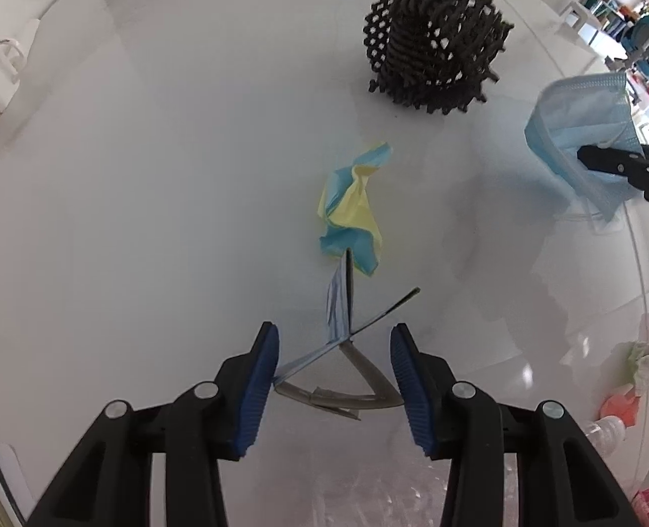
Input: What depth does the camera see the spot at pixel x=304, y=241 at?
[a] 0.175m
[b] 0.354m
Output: a
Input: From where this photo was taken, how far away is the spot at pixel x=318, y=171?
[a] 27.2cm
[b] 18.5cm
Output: b
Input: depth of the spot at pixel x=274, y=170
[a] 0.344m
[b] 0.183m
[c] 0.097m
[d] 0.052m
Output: b
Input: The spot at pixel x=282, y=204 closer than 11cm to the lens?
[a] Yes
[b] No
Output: b
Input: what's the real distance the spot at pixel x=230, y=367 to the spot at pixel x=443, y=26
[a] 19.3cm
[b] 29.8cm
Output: a
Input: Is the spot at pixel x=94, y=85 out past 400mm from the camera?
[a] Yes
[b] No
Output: b
